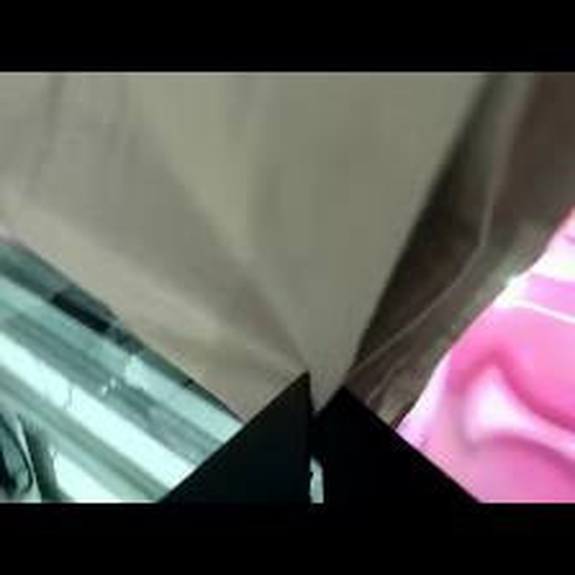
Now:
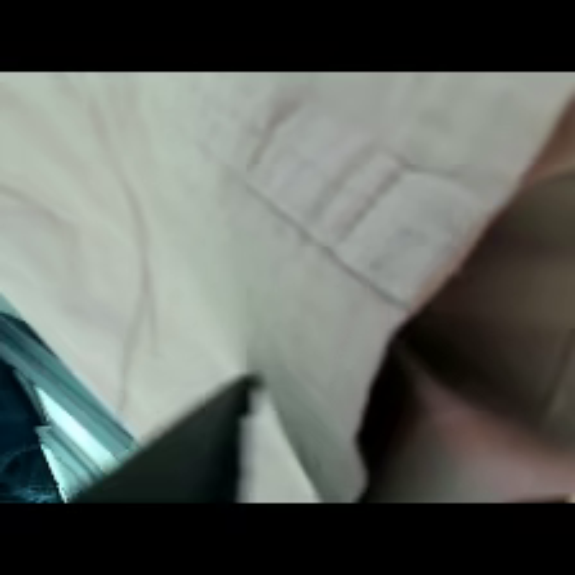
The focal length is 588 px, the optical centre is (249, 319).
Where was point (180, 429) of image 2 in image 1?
on the gripper
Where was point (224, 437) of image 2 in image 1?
on the gripper
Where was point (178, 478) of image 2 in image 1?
on the gripper
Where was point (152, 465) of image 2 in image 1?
on the gripper
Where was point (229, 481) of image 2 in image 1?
on the gripper
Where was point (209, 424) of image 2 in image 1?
on the gripper
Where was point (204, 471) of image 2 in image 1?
on the gripper
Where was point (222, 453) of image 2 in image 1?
on the gripper
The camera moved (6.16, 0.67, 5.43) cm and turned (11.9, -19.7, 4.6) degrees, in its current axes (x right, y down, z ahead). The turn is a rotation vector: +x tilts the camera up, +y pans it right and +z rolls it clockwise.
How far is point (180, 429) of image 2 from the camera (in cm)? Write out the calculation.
Same point in image 1: it moves with the camera, so can't triangulate
Depth by eye: about 12.6 cm
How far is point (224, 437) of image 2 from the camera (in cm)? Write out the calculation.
Same point in image 1: it moves with the camera, so can't triangulate
Depth by eye: about 12.5 cm
